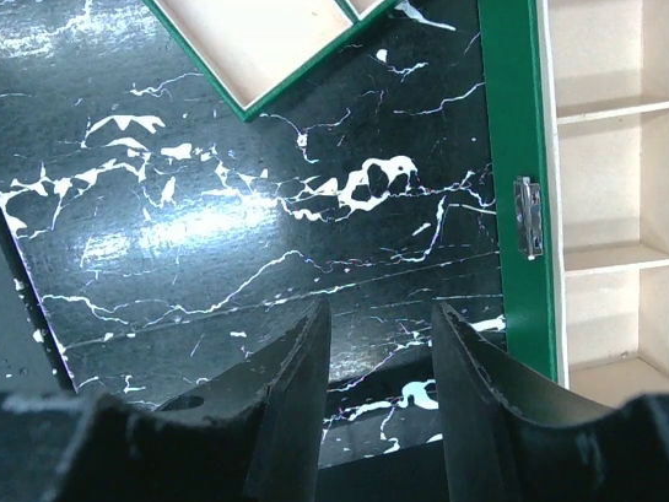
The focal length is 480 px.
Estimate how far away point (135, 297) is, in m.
0.248
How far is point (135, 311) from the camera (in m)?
0.250
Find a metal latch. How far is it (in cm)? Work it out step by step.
Position in the image: (525, 192)
Endpoints: (526, 176), (531, 260)
Span in the image = √((531 − 526)² + (260 − 176)²) = 84 px
Physical span ≈ 3.7 cm
Depth = focal length × physical span ÷ span in the image = 480 × 3.7 ÷ 84 = 21.1 cm
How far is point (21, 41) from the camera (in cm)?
21.5
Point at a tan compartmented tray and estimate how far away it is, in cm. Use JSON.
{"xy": [657, 36], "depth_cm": 23.9}
